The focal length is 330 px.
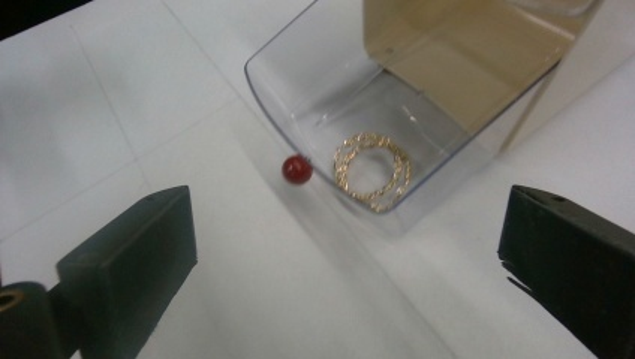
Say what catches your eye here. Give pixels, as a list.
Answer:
- pulled-out clear drawer (300,90)
- gold bracelet (372,174)

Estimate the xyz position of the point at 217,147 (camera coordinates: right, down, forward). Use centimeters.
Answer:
(-7.2, -2.3, 23.8)

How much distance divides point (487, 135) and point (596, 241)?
87mm

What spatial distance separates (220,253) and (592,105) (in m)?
0.26

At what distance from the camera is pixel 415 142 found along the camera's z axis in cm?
21.5

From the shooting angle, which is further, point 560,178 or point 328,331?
point 560,178

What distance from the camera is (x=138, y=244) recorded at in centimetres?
6.6

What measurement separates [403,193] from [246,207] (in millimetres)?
99

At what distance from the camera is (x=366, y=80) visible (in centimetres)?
24.7

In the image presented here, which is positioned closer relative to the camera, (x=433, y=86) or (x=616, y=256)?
(x=616, y=256)

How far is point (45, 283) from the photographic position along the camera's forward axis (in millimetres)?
205

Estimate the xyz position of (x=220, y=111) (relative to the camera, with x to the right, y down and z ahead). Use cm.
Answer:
(-7.5, -5.3, 25.5)

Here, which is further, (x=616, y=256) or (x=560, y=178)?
(x=560, y=178)

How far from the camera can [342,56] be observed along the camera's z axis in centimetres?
25.7

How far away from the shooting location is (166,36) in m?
0.31

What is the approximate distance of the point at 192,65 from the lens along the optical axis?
287 mm

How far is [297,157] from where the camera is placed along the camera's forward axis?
0.18 meters

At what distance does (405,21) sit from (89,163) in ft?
0.86
